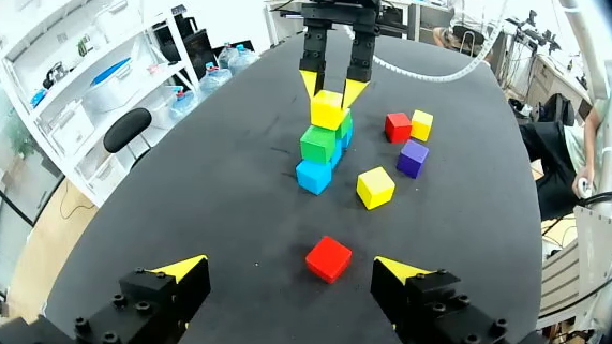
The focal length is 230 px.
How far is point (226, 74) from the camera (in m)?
1.51
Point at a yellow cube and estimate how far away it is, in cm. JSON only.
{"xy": [375, 183], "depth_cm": 22.7}
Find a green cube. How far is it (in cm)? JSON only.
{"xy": [317, 140], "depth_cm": 23.8}
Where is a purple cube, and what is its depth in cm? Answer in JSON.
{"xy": [413, 155], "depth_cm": 24.1}
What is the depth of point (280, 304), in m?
0.19
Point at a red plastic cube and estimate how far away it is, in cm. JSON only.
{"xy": [329, 257], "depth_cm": 18.7}
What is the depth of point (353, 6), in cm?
17.4
